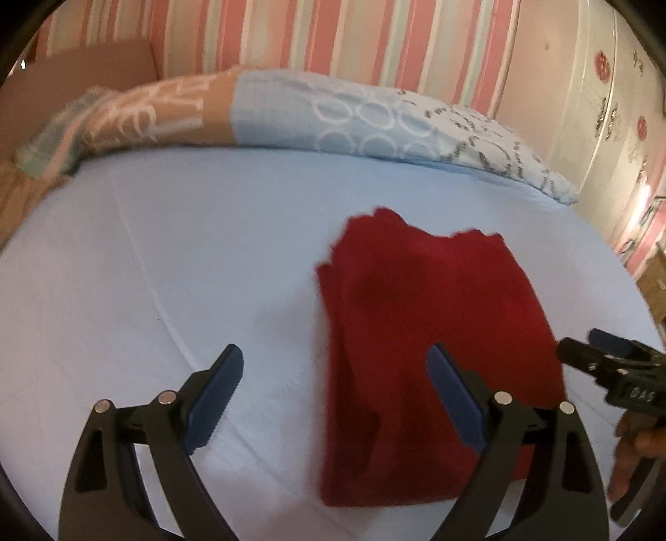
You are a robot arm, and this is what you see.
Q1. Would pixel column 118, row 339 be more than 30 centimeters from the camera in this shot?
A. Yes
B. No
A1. B

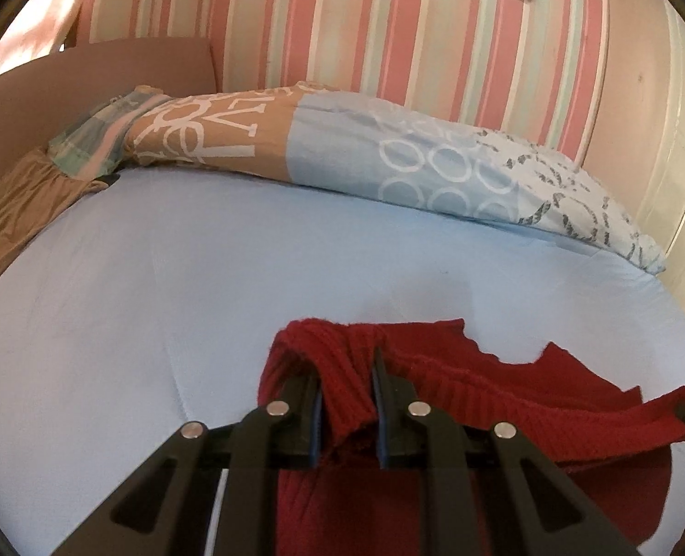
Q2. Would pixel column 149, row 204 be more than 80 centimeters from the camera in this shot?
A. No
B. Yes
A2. A

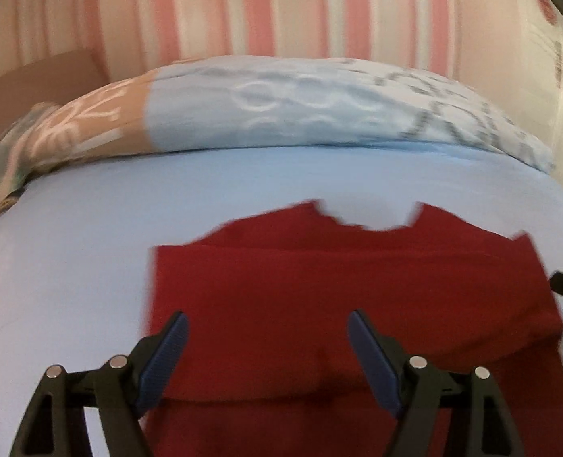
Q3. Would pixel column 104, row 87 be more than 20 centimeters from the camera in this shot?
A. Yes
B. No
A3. A

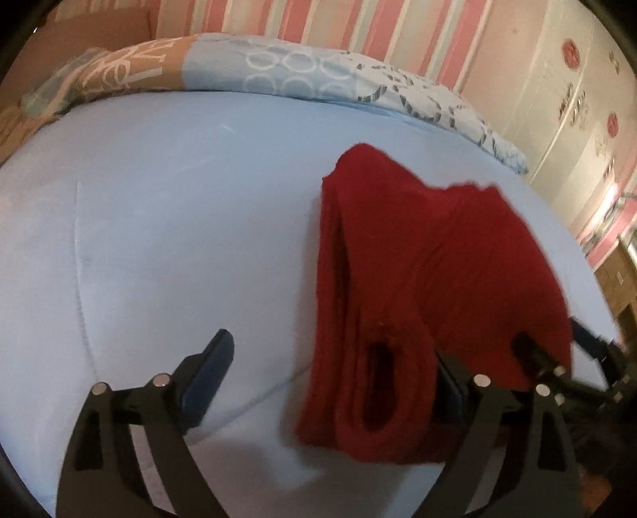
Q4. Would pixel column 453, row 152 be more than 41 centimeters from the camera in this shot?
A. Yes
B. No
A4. A

